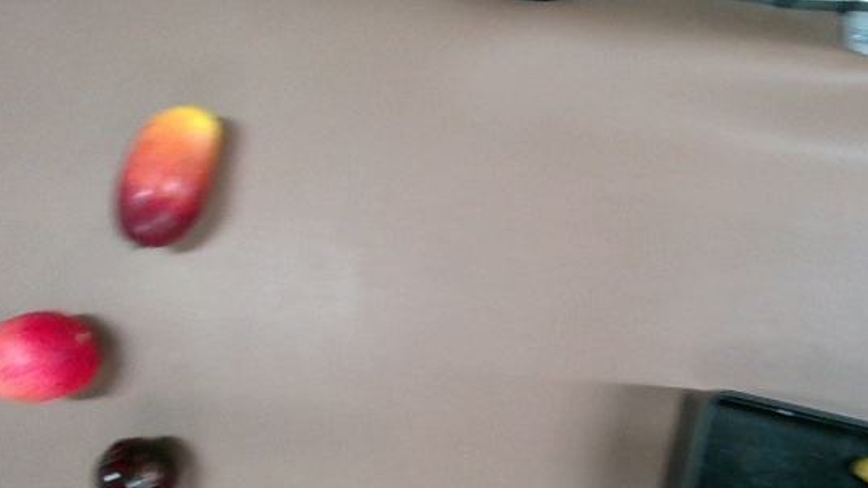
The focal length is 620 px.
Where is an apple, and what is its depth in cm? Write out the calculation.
Location: (34, 357)
Opposite edges: (27, 313), (46, 400)
Size in the image = √((46 - 27)² + (400 - 313)²) = 89 px
Actual size ≈ 7.2 cm
Distance from the camera = focal length · actual size / size in the image = 620 · 7.2 / 89 = 50.2 cm
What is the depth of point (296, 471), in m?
0.53
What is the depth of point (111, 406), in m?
0.54
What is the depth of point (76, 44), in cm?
54.5
